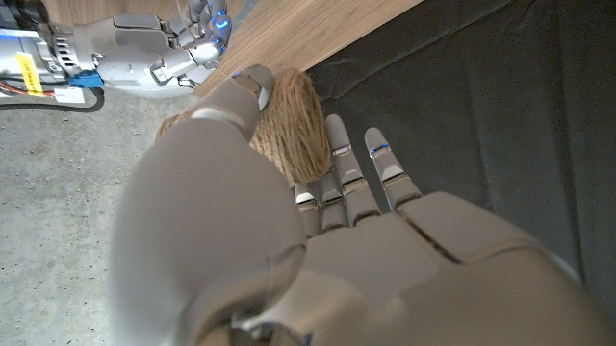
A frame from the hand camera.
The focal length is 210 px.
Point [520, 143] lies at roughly 32 cm from the camera.
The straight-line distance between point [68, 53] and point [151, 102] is 55 cm.
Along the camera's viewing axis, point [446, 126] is 39 cm out.
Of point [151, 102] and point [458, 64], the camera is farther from point [151, 102].
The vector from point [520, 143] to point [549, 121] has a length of 4 cm.
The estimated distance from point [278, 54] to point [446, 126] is 42 cm.
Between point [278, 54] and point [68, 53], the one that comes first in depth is point [68, 53].
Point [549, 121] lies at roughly 30 cm from the camera.
